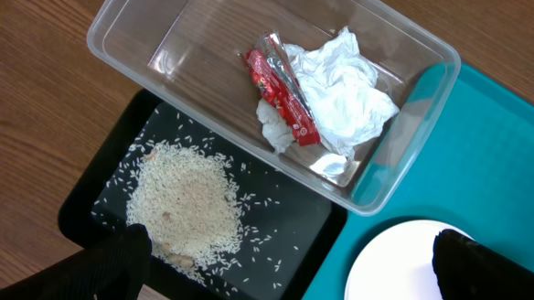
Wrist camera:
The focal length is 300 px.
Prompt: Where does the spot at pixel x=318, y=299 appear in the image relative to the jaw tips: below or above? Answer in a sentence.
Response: In the image, the spot at pixel x=318, y=299 is below the jaw tips.

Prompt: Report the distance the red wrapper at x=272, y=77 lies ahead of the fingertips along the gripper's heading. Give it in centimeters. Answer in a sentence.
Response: Projected onto the approach axis, the distance from the fingertips to the red wrapper at x=272, y=77 comes to 24.9 centimeters.

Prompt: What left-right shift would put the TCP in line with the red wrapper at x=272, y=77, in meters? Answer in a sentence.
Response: The lateral shift required before the jaws line up with the red wrapper at x=272, y=77 is 0.023 meters left.

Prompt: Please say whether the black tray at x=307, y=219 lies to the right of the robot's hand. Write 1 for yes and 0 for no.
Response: 1

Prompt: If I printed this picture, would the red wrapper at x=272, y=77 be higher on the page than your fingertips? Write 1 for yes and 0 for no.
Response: 1.

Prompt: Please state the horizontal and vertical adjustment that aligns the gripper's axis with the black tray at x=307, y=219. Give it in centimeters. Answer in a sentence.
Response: Aligning the claw with the black tray at x=307, y=219 in the gripper's frame takes 1.7 centimeters right and 17.8 centimeters down.

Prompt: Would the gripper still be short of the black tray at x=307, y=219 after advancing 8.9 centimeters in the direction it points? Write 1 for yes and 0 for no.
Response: 1

